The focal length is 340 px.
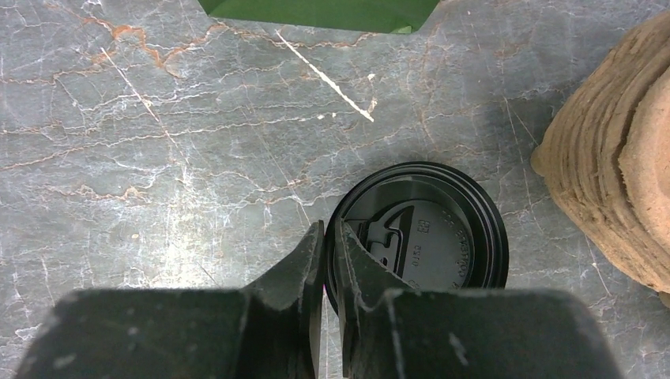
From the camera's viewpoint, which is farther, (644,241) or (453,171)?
(453,171)

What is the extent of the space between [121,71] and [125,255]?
0.312 feet

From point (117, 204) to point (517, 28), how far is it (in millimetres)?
234

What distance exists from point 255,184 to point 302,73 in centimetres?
6.3

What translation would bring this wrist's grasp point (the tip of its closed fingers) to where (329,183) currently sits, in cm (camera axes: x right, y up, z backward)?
(-0.1, 2.1, -3.2)

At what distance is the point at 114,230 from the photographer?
0.575ft

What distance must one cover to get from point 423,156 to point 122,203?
160mm

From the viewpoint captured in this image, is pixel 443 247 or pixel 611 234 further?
pixel 443 247

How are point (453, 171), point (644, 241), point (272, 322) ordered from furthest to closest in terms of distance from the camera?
point (453, 171), point (644, 241), point (272, 322)

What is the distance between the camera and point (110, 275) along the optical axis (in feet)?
0.577

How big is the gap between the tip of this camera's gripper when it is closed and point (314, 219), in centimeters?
3.3

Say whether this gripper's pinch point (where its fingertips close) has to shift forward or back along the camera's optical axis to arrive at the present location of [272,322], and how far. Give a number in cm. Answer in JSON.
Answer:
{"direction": "back", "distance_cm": 10.6}

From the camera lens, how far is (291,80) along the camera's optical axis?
0.179m

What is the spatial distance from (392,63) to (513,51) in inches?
2.67

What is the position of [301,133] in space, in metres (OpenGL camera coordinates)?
(-0.017, 0.030, -0.180)

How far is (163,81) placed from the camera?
17.5cm

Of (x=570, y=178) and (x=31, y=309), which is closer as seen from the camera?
(x=570, y=178)

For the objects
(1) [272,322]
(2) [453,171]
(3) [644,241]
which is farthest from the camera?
(2) [453,171]

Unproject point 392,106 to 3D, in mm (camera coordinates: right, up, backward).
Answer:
(32, 45, -183)

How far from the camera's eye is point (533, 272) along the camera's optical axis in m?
0.189

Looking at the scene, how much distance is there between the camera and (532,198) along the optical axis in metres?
0.188

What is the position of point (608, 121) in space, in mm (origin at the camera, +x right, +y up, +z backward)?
(95, 24, -116)

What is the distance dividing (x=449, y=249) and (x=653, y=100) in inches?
3.89

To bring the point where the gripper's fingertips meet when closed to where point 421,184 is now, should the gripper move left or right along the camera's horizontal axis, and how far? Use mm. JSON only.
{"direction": "right", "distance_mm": 45}

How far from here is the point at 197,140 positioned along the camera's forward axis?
177 millimetres

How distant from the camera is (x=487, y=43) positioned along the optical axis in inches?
7.28

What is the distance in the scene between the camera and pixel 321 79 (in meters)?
0.180
